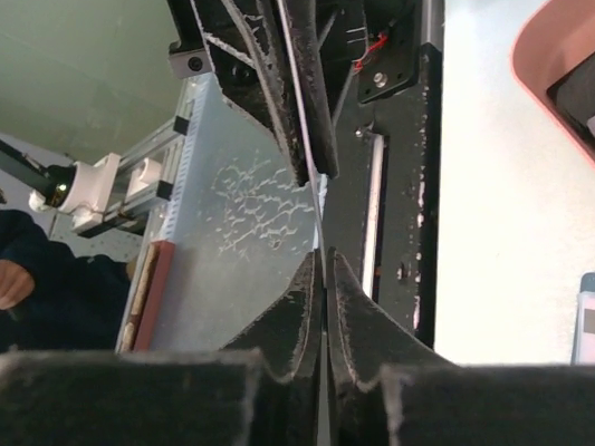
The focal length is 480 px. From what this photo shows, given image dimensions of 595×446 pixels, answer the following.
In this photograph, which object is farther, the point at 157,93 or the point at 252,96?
the point at 157,93

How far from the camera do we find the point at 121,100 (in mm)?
1739

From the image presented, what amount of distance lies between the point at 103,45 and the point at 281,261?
1348 mm

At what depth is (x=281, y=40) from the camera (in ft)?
0.422

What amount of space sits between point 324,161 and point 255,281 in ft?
1.367

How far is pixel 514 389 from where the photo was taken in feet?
0.103

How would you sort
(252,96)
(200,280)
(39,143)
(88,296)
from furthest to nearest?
(39,143) → (88,296) → (200,280) → (252,96)

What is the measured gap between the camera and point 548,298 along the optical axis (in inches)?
11.21

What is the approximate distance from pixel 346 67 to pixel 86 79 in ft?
5.586

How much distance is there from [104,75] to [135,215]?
96.1cm

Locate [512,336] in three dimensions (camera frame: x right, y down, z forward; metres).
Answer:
(0.135, 0.071, 0.295)

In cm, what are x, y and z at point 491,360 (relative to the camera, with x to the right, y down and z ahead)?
(12.4, 8.8, 30.1)

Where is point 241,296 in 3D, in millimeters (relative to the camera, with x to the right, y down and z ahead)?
(-61, 80, 542)

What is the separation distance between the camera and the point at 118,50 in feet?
5.124

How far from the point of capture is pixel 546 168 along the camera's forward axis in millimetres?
310

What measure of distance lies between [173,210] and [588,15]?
24.43 inches

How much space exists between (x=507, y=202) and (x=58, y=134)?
1914 mm

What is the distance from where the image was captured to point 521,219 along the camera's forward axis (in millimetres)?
314

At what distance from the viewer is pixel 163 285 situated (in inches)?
27.46

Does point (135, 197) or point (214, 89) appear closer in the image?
point (214, 89)

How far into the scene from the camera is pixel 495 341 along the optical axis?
30.3 cm

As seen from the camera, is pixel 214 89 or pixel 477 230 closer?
pixel 477 230

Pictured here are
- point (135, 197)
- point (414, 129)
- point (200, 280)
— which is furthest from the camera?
point (135, 197)
